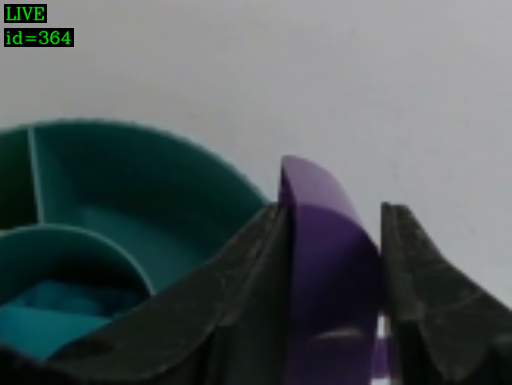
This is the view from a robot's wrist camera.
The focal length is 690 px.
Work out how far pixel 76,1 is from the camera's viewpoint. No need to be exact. 36 cm.
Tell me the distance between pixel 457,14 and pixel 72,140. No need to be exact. 22 cm.
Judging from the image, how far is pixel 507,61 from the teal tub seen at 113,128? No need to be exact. 22 cm.
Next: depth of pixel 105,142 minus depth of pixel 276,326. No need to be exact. 11 cm.
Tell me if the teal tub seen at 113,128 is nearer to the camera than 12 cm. No.
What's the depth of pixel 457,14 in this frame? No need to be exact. 36 cm.
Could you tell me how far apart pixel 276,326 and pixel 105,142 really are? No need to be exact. 13 cm.
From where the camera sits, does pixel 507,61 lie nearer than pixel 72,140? No.
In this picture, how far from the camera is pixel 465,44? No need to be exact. 35 cm.
